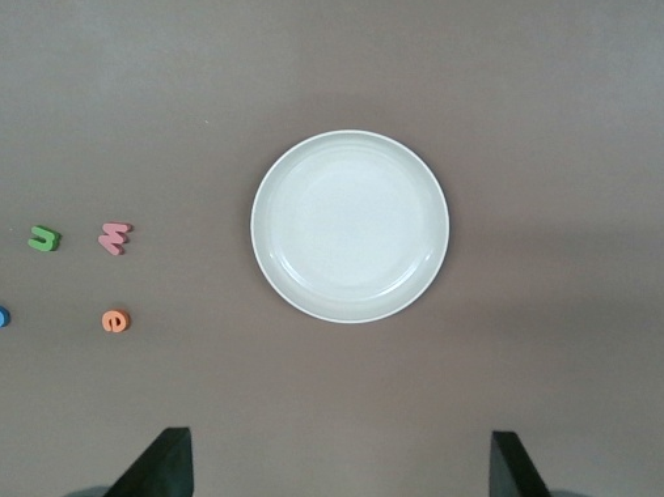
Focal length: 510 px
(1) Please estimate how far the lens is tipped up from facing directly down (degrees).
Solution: 14 deg
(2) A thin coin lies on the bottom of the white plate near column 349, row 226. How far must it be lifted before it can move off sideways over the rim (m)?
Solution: 0.019 m
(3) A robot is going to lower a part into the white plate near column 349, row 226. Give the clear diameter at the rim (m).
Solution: 0.188 m
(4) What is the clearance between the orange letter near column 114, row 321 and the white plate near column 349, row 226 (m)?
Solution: 0.162 m
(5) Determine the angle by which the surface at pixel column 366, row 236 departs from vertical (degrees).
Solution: 89 deg
